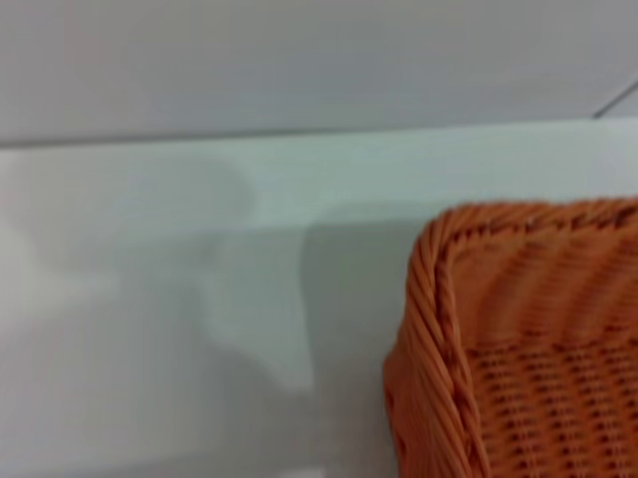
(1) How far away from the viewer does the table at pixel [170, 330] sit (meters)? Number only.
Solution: 0.290
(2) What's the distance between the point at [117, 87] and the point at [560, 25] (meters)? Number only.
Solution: 0.206
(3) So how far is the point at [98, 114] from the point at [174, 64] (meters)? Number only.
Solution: 0.053
